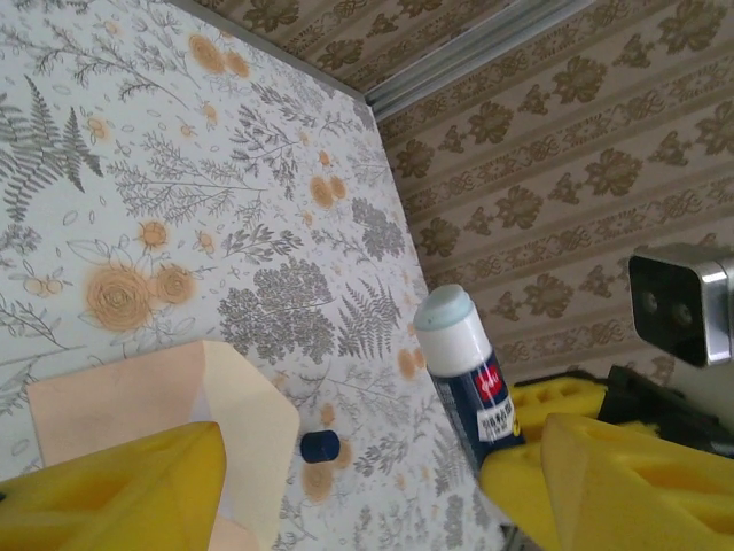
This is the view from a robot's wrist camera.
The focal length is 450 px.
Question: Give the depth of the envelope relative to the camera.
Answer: 0.25 m.

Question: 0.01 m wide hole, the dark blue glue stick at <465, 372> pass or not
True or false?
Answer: False.

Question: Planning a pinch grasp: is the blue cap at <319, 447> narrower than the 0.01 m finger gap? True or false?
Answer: False.

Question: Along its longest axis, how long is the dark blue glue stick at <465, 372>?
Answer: 0.06 m.

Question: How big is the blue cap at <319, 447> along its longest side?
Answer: 0.03 m.

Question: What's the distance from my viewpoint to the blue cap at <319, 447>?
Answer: 0.37 m.

